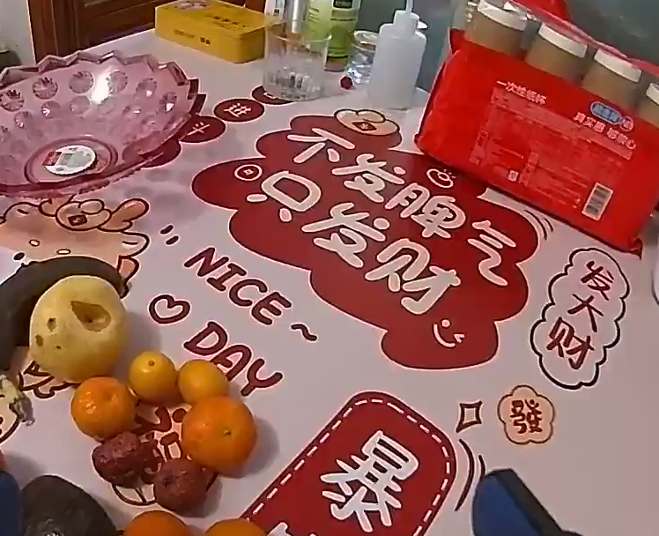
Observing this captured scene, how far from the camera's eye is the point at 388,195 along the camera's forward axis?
548 mm

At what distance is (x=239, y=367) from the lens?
0.370 m

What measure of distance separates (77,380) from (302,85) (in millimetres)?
469

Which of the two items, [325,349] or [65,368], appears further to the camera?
[325,349]

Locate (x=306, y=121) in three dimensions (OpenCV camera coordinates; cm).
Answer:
(-2.4, -17.5, 62.8)

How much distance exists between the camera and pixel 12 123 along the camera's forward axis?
1.642ft

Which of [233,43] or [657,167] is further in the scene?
[233,43]

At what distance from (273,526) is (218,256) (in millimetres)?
231

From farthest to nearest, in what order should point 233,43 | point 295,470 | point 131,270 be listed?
1. point 233,43
2. point 131,270
3. point 295,470

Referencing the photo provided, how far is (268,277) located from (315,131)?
24.5 centimetres

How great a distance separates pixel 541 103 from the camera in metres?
0.512

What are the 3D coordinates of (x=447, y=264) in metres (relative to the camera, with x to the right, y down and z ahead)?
(0.109, -0.004, 0.490)

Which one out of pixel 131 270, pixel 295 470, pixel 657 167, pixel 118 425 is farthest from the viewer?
pixel 657 167

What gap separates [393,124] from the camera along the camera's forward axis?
2.171 ft

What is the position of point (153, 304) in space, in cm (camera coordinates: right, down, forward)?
(-13.3, 2.7, 39.5)

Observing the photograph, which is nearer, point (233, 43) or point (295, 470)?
point (295, 470)

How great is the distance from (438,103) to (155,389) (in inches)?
16.95

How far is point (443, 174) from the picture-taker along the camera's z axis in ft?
1.970

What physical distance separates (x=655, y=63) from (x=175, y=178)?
0.606 meters

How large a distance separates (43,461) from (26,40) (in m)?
1.476

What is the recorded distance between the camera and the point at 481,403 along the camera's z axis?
0.387 m

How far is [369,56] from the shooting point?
703mm

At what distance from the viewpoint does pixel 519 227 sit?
556 mm
